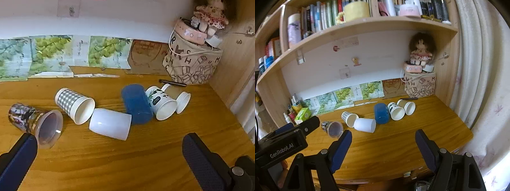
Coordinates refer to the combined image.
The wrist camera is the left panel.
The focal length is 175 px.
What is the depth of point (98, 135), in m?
0.404
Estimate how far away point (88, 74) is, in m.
0.579
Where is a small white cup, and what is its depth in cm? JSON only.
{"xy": [179, 98], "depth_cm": 47.2}
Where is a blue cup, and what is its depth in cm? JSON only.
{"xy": [135, 103], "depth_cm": 43.9}
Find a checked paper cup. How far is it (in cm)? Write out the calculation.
Location: (75, 105)
Endpoints: (69, 116), (78, 93)
Apparent span = sqrt((78 - 69)^2 + (116 - 93)^2) = 25 px
Real span ≈ 5.8 cm
Depth = focal length * real span / apparent span = 175 * 5.8 / 25 = 40.6 cm
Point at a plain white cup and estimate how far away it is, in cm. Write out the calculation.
Location: (110, 123)
Endpoints: (90, 118), (130, 128)
Apparent span = sqrt((130 - 90)^2 + (128 - 118)^2) = 41 px
Real span ≈ 9.0 cm
Depth = focal length * real span / apparent span = 175 * 9.0 / 41 = 38.4 cm
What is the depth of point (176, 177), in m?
0.338
